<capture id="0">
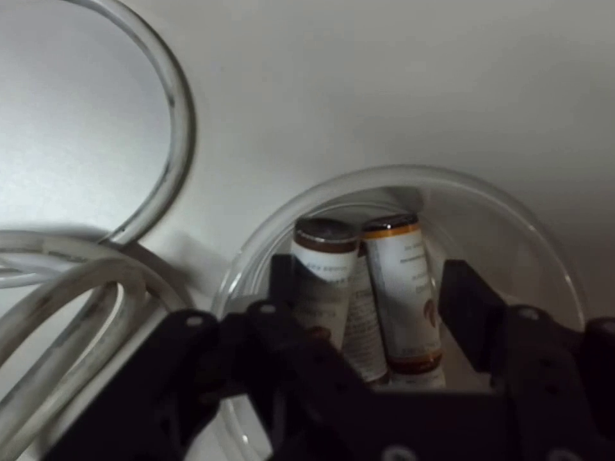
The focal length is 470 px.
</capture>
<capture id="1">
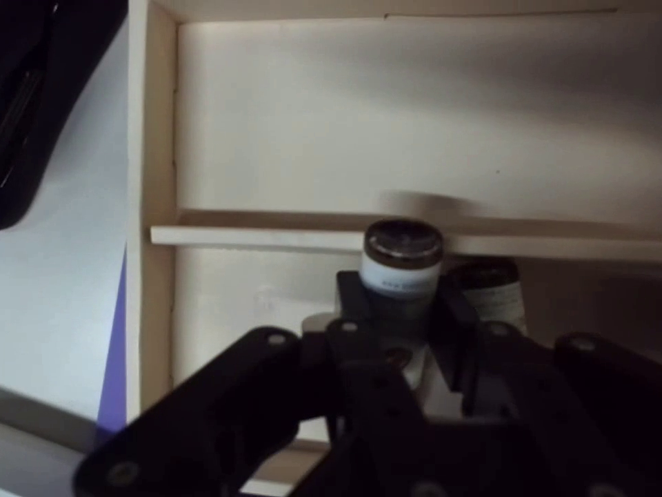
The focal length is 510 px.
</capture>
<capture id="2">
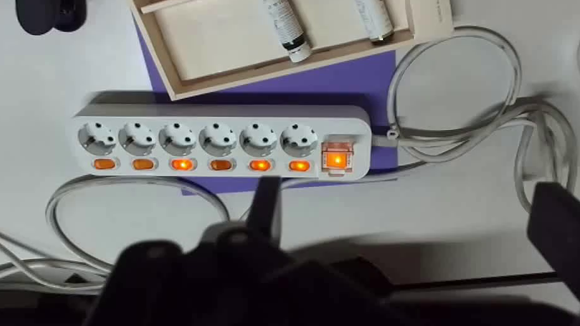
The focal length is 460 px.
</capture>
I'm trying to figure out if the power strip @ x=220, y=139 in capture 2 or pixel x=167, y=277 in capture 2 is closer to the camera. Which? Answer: Pixel x=167, y=277 in capture 2.
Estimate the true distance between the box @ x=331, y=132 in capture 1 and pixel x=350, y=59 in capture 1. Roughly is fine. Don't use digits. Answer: Three centimetres.
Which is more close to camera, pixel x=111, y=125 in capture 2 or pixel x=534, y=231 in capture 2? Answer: Pixel x=534, y=231 in capture 2.
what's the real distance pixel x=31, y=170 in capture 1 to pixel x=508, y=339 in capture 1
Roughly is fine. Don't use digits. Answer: Nineteen centimetres.
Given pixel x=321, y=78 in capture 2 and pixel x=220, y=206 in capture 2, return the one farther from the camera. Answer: Pixel x=220, y=206 in capture 2.
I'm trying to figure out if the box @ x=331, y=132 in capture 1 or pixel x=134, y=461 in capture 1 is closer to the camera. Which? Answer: Pixel x=134, y=461 in capture 1.
